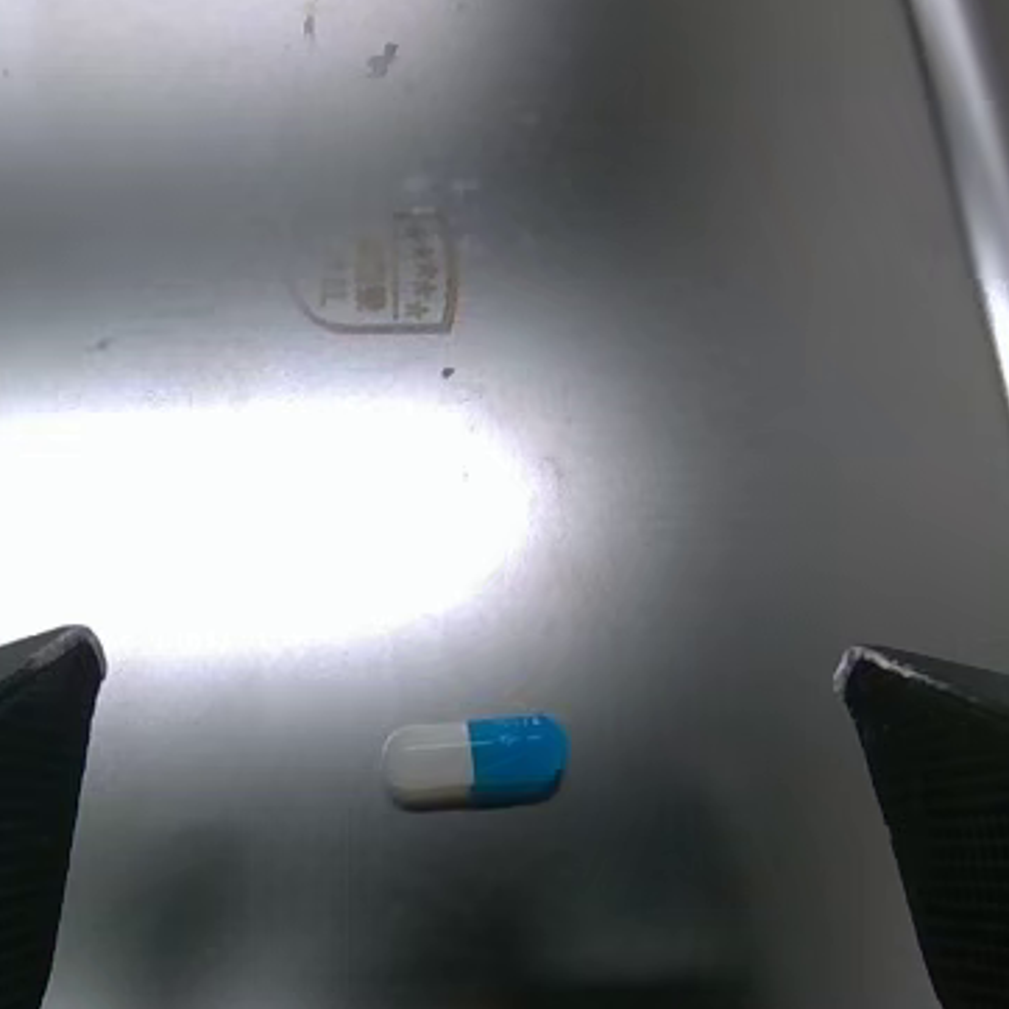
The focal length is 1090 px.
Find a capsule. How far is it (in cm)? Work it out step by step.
Position in the image: (478, 765)
Endpoints: (382, 771), (568, 757)
Size in the image = √((568 - 382)² + (771 - 757)²) = 187 px
Physical size ≈ 2.1 cm
Distance from the camera = focal length · physical size / size in the image = 1090 · 2.1 / 187 = 12.2 cm
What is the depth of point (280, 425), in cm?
14.2
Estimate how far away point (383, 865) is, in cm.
12.3
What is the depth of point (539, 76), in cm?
16.2
